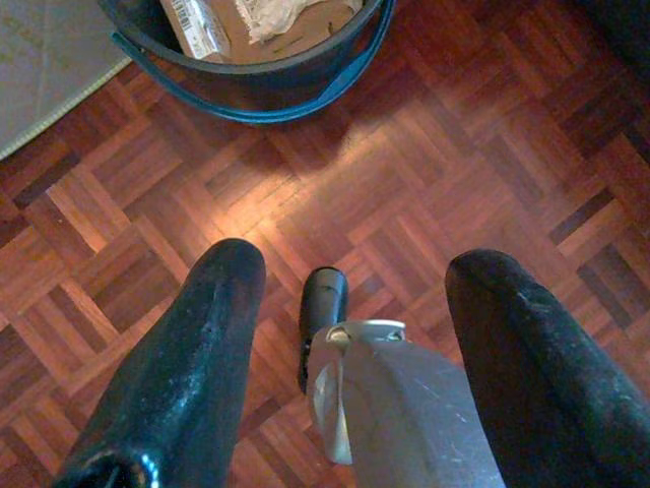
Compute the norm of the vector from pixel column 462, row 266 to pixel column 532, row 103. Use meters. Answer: 0.662 m
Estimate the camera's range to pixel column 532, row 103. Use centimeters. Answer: 64.2 cm
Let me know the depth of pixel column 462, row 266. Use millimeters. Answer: 96 mm
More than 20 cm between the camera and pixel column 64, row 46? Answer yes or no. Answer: yes
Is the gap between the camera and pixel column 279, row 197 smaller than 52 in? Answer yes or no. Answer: yes
